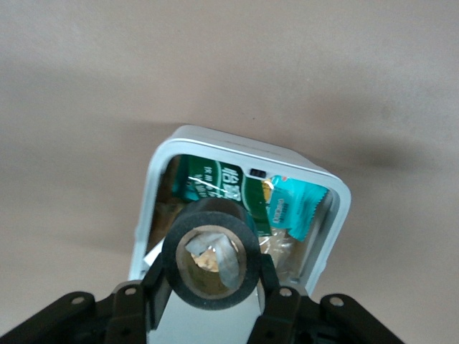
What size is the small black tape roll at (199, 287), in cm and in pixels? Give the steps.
Physical span ≈ 6.0 cm
Opposite edges: (211, 198), (211, 309)
Span in the image = 309 - 198 = 111 px
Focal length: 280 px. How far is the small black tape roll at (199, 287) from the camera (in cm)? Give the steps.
Distance from the camera = focal length × physical span / span in the image = 280 × 6.0 / 111 = 15.1 cm
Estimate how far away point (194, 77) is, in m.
0.282
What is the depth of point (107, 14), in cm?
26.0
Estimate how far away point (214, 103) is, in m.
0.291
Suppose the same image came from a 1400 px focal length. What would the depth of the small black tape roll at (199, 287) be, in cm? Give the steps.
Distance from the camera = focal length × physical span / span in the image = 1400 × 6.0 / 111 = 75.7 cm
